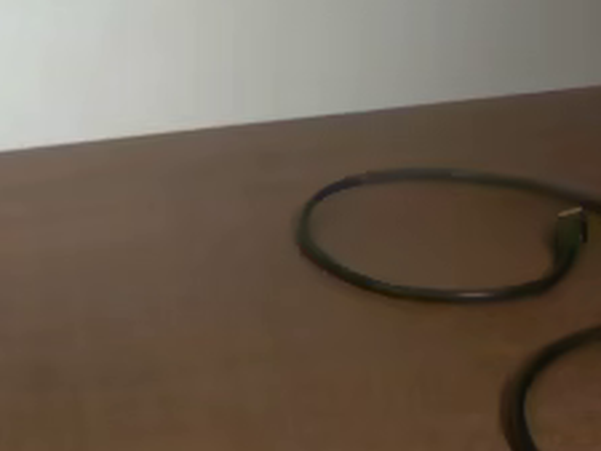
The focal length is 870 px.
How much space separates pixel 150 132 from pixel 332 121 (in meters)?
0.130

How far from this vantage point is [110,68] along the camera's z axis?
59.5cm

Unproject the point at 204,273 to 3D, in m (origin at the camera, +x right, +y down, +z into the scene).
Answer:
(-0.052, 0.026, 0.464)

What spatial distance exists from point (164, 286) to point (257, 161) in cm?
15.9

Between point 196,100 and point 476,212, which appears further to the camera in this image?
point 196,100

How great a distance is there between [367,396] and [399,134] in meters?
0.283

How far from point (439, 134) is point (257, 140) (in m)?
0.122

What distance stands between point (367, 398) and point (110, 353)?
0.118 m

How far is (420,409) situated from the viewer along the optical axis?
376 mm

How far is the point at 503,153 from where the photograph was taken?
601mm

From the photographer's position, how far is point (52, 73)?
1.919 ft

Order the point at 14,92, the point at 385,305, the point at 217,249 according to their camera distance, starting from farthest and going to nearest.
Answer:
the point at 14,92
the point at 217,249
the point at 385,305

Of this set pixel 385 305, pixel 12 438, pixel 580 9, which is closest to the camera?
pixel 12 438

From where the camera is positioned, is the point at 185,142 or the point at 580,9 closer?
the point at 185,142

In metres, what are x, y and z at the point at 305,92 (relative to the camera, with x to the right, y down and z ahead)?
(0.001, -0.096, 0.645)

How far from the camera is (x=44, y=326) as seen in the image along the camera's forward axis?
0.417 m

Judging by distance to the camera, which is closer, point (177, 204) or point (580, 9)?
point (177, 204)

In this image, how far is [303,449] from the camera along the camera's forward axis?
35.1 cm

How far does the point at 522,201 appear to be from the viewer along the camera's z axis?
542 millimetres

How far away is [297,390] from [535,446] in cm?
9.4

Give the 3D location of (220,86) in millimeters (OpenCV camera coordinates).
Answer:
(-59, -99, 624)

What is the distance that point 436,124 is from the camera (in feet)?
2.102

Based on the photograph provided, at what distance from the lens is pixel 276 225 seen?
0.510m
